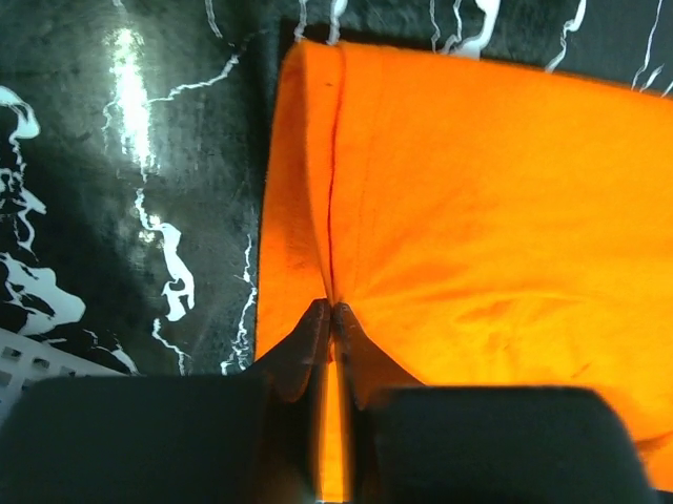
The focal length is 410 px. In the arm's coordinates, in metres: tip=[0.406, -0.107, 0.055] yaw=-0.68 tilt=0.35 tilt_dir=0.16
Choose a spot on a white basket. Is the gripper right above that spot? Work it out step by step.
White basket: at (28, 361)
Spot straight below the gripper: (313, 252)
Error right in the image ~ -0.116 m
Error up in the image ~ -0.025 m
Image right, in the arm's axes = (cos(yaw), sin(yaw)) = (cos(-0.68), sin(-0.68)) = (0.778, -0.629)
Image up, in the arm's axes = (-sin(yaw), cos(yaw)) = (0.629, 0.778)
Move = error right * image right + error up * image up = -0.116 * (0.778, -0.629) + (-0.025) * (0.629, 0.778) = (-0.106, 0.054) m
Goal = tip + move = (0.406, -0.107) + (-0.106, 0.054) = (0.300, -0.053) m
Length of the move = sqrt((-0.106)**2 + 0.054**2) = 0.119 m
Lined up (within 0.02 m)? 0.119 >= 0.02, so no
